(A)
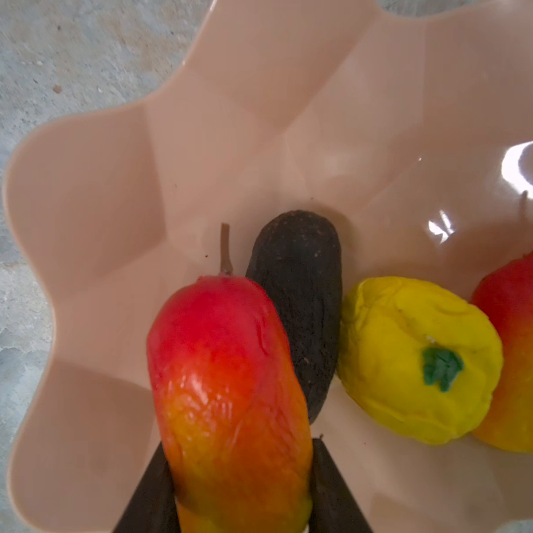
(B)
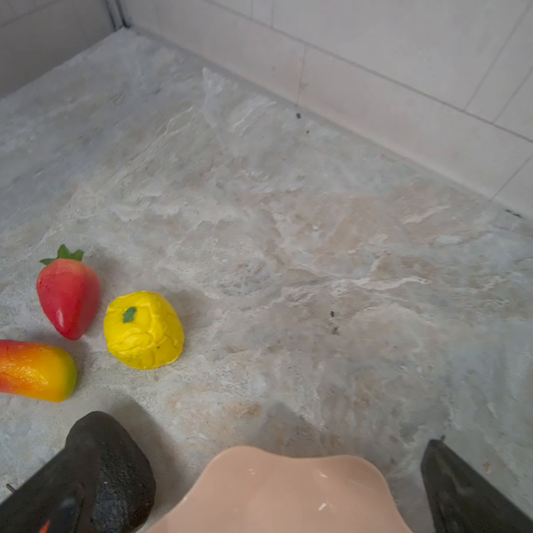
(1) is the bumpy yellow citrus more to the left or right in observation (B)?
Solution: left
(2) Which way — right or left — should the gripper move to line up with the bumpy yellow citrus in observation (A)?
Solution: right
